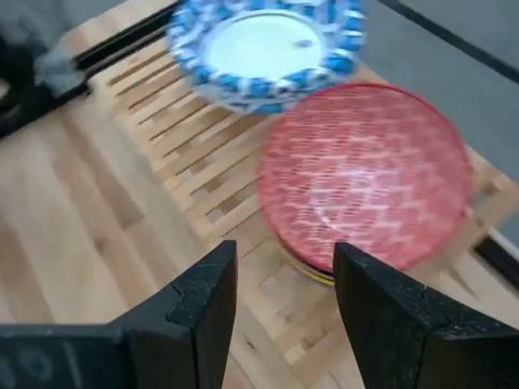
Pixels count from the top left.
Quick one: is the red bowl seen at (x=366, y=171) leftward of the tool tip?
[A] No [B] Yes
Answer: A
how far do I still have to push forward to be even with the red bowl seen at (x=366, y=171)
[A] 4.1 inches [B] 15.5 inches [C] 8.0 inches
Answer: A
